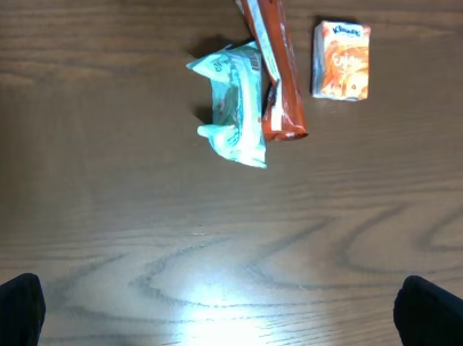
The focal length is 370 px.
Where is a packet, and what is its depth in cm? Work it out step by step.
Pixel: (230, 68)
Edge pixels: (223, 49), (229, 160)
Span in the image = √((229 − 223)² + (160 − 49)²) = 111 px
Real span ≈ 10.3 cm
Distance = focal length × real span / span in the image = 370 × 10.3 / 111 = 34.3 cm
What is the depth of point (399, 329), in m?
0.10
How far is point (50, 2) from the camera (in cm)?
36.6
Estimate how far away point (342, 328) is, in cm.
39.4
